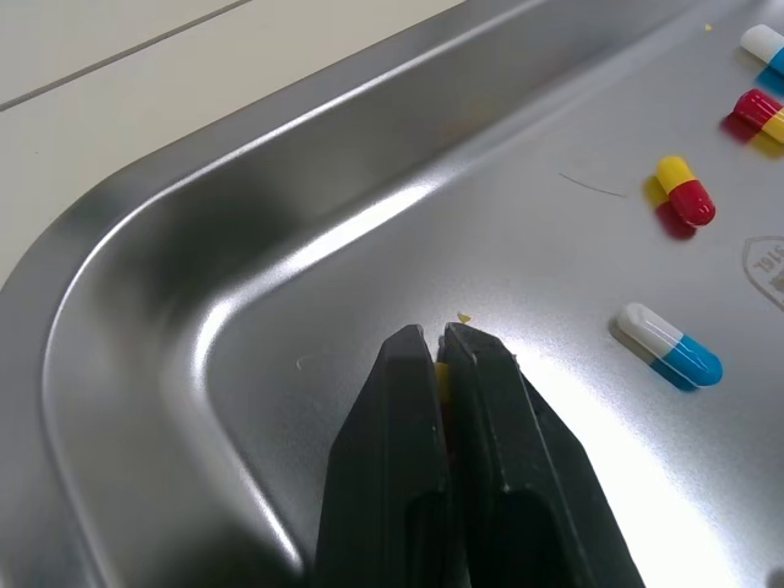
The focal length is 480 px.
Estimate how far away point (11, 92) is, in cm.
14.0
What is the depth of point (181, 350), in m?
0.10
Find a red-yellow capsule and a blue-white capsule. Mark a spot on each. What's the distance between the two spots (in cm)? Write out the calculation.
Red-yellow capsule: pixel (690, 199), depth ≈ 12.0 cm
Blue-white capsule: pixel (674, 348), depth ≈ 10.2 cm
Offset across the image ≈ 3.8 cm
Depth offset = 12.0 − 10.2 = 1.8 cm
Total distance = √(offset across the image² + depth offset²) = √(3.8² + 1.8²) = 4.2 cm
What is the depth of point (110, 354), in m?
0.08
